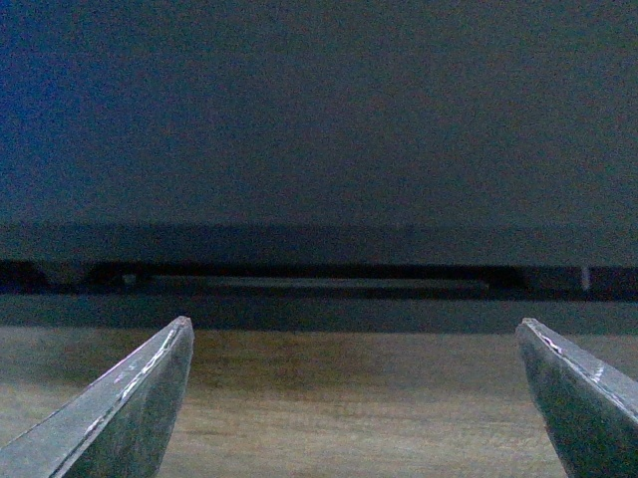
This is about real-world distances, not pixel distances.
Input: what is distance between the spot at (x=589, y=418) and the spot at (x=93, y=459)
Output: 9.2 cm.
Input: Is the spot at (x=618, y=402) nearer to the camera than the spot at (x=539, y=357), or the other way round?
Output: The spot at (x=618, y=402).
Input: What depth does the camera see the spot at (x=151, y=389) at?
Output: 8.0 cm.
Input: how far the spot at (x=151, y=389) from the spot at (x=539, y=357)
Output: 8.7 cm.
Input: Say the depth of the spot at (x=93, y=459).
Output: 6.4 cm.
Input: How far does the camera sit from the spot at (x=52, y=426)?
Output: 6.5 cm.
Input: Report the depth value at the spot at (x=589, y=418).
Output: 7.8 cm.
Input: Tell me the distance between the camera and the spot at (x=82, y=419).
Output: 6.6 cm.
